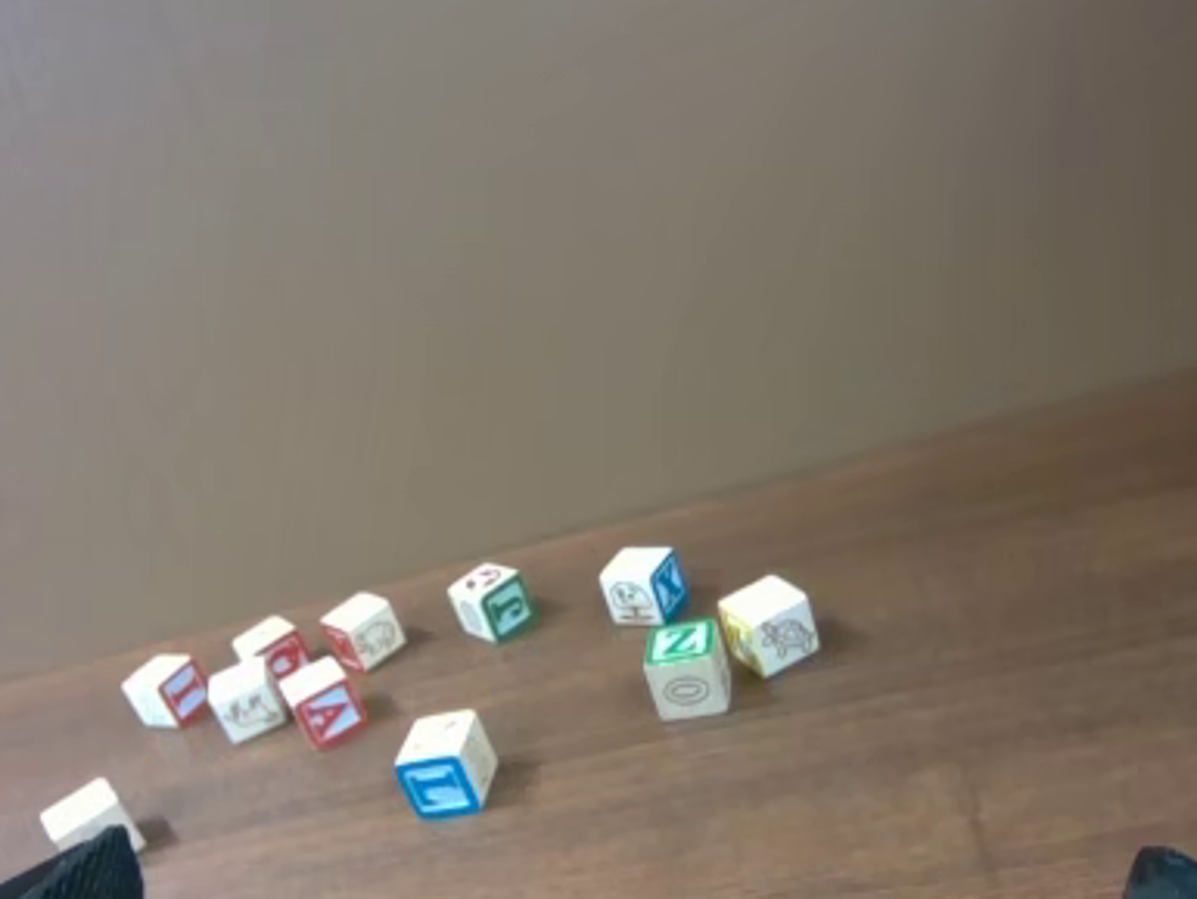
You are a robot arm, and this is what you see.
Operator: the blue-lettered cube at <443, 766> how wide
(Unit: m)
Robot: Looks like 0.043 m.
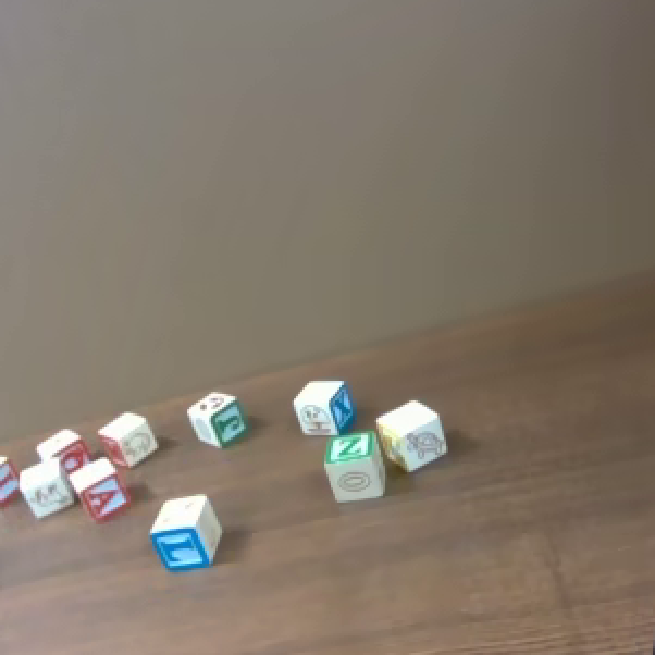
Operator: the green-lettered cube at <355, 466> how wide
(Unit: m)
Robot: Looks like 0.034 m.
